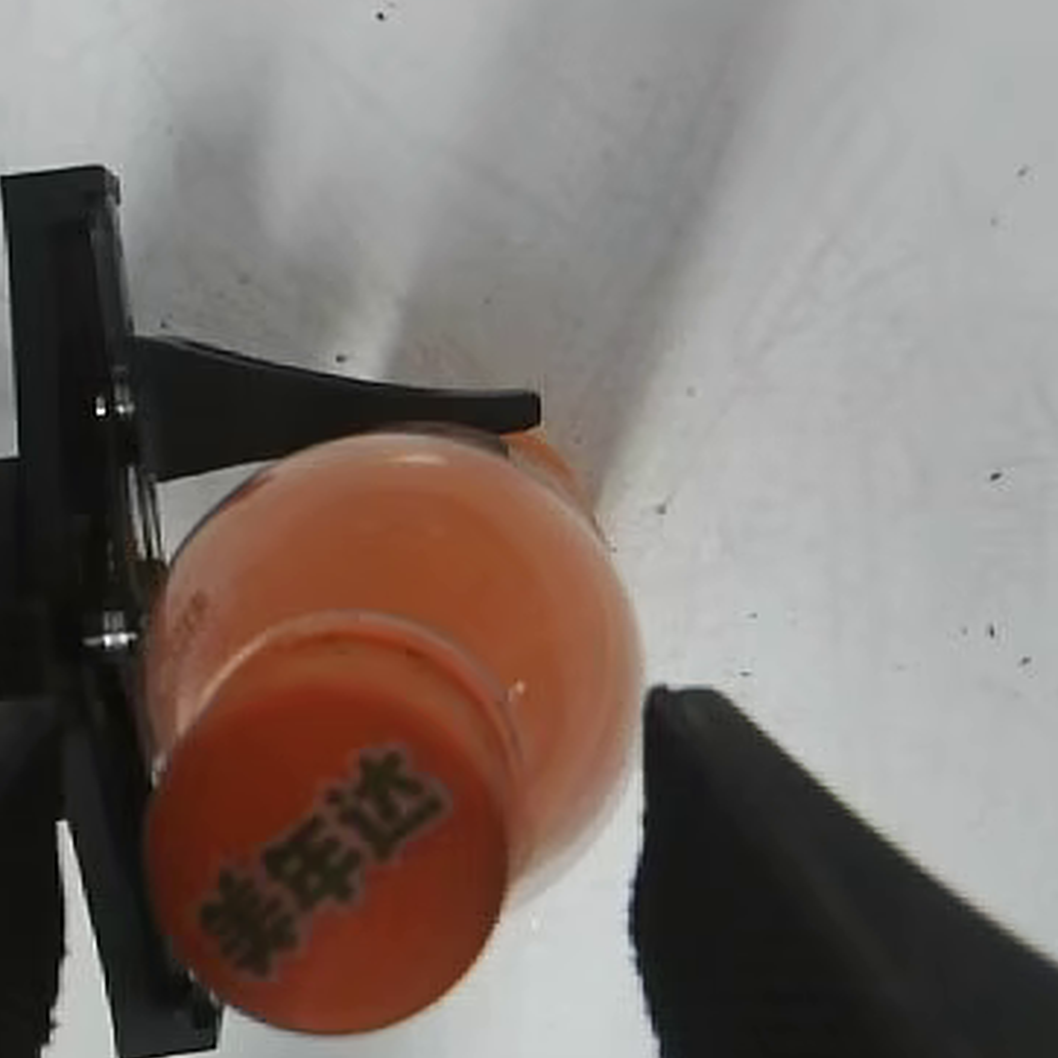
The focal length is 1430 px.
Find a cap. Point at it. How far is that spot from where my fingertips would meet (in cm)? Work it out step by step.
Where the fingertips would meet: at (352, 808), depth ≈ 12.1 cm
Cap: at (331, 808), depth ≈ 11.1 cm
Ahead = object depth − fingertip depth = 11.1 − 12.1 = -1.0 cm
Right of the fingertips ≈ -0.1 cm
Down from the fingertips ≈ -0.2 cm
Distance = √(ahead² + right² + down²) = √((-1.0)² + (-0.1)² + (-0.2)²) = 1.0 cm
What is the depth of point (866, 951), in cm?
8.0
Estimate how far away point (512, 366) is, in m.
0.343
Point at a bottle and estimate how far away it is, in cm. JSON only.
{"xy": [396, 647], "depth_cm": 12.3}
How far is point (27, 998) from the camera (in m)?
0.108
